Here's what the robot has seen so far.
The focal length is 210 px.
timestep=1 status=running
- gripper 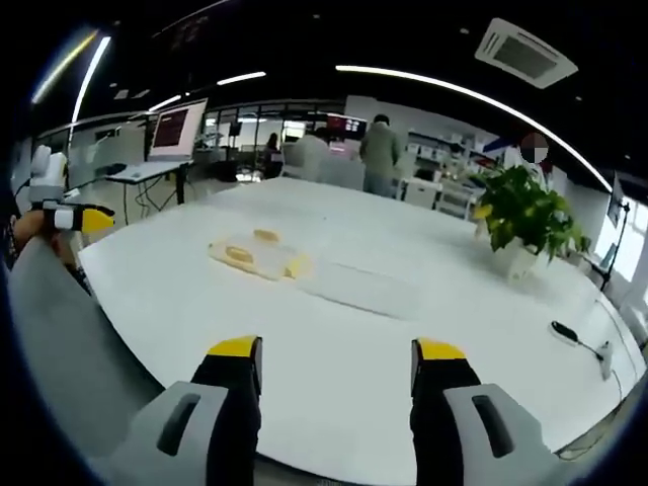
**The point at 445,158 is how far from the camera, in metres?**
3.971 m.

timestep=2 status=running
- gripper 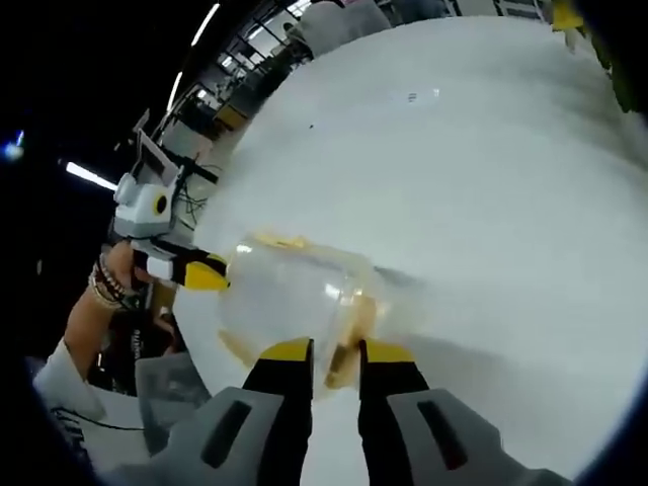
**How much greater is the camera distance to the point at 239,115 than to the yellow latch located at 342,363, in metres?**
3.838 m.

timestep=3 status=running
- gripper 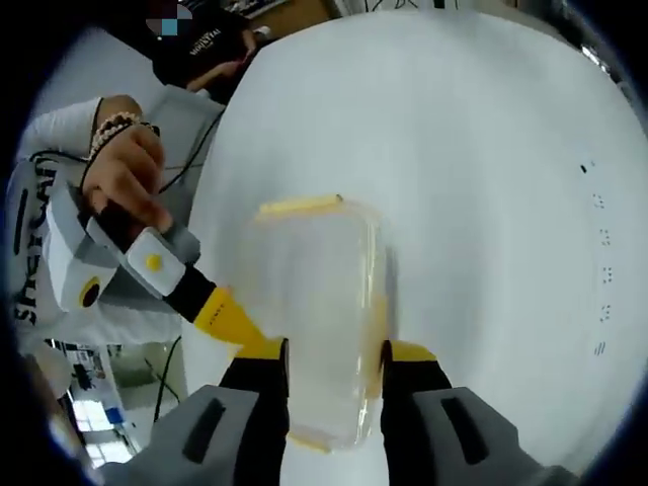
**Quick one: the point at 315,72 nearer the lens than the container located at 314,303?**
Nope.

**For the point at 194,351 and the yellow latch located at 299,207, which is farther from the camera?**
The point at 194,351.

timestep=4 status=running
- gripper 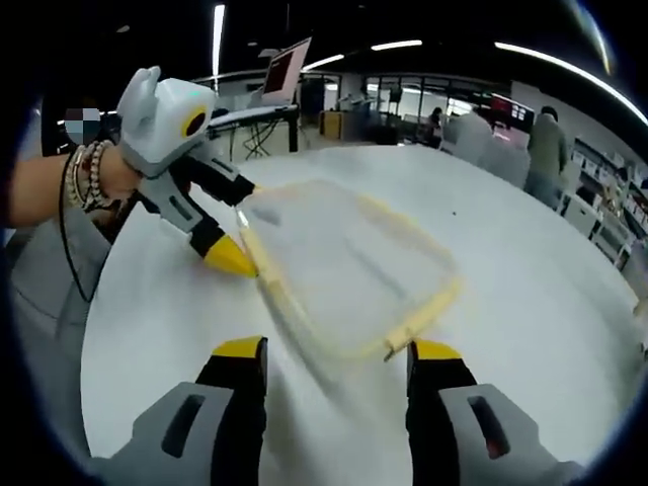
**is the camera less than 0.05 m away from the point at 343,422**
Nope.

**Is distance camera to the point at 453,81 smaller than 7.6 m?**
Yep.

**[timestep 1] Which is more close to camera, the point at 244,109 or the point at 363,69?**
The point at 363,69.

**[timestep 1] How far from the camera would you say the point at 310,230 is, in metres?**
0.562 m.

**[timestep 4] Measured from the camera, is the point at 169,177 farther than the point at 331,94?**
Nope.

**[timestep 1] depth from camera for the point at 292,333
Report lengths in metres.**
0.254 m.

